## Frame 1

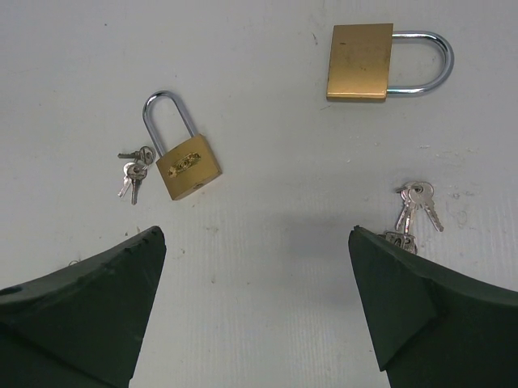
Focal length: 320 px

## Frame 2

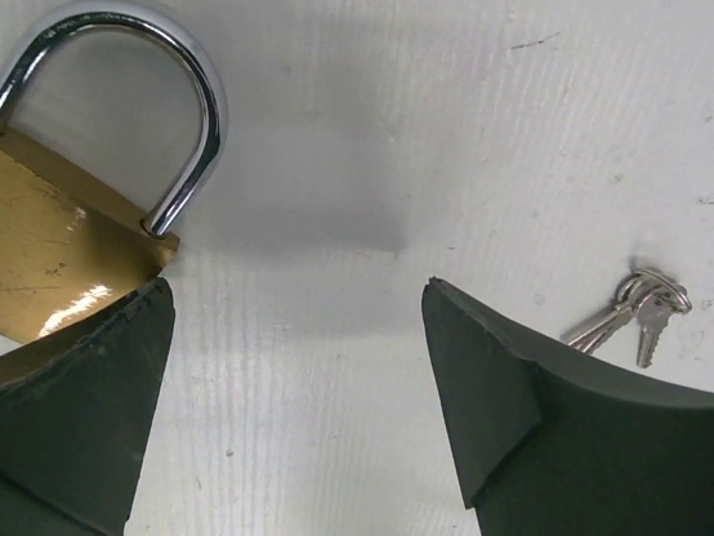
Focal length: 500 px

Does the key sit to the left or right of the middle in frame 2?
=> right
